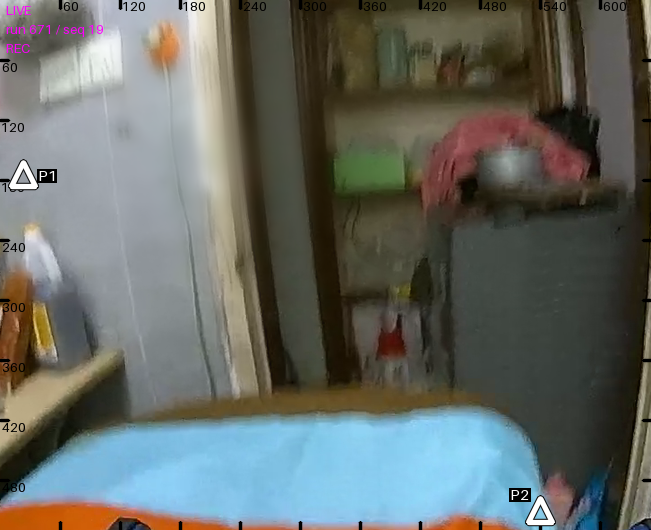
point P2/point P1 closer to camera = Point P2.
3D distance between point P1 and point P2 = 972 mm.
